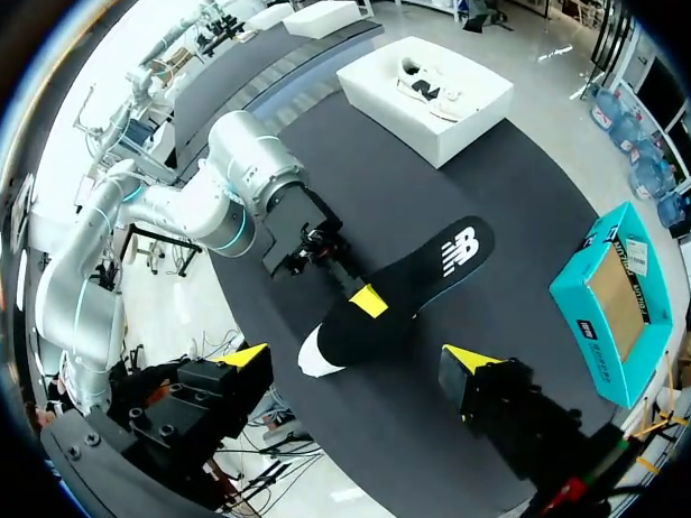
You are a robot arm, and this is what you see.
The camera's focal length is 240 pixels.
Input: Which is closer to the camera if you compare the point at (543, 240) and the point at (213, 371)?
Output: The point at (213, 371), it seems.
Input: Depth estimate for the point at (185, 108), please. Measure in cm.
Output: It's about 114.4 centimetres away.
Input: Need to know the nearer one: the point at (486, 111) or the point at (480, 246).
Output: That's the point at (480, 246).
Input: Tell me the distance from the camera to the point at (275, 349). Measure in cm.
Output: Roughly 56.4 centimetres.
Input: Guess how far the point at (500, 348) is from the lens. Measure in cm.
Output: The depth is 40.1 centimetres.
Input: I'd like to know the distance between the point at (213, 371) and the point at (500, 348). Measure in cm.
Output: Close to 52.9 centimetres.
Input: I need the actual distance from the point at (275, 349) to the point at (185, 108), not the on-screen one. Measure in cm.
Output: About 175.2 centimetres.
